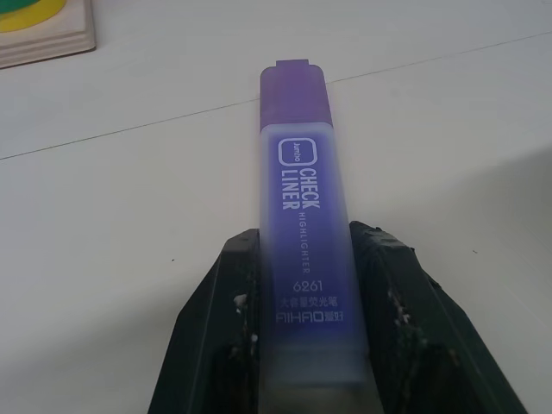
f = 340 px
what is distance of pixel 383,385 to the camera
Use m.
About 0.069 m.
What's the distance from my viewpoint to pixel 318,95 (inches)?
Around 4.8 in.
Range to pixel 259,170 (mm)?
136 mm.
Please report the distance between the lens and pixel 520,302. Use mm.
About 101 mm.
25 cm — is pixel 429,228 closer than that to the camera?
Yes.
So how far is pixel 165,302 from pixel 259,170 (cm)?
About 6.0 cm, straight-line.
